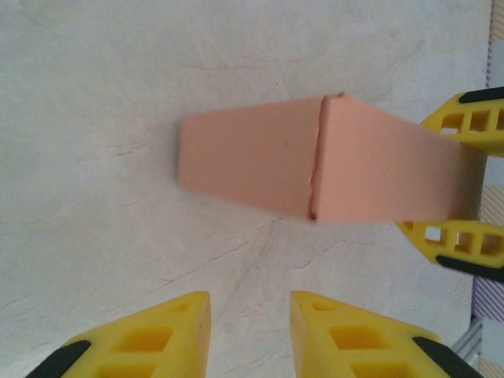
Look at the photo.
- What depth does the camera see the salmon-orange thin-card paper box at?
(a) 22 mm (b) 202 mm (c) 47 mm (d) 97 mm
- (d)
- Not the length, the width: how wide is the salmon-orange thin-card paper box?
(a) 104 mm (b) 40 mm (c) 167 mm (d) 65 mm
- (b)
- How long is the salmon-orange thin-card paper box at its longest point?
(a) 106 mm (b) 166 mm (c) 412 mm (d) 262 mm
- (b)
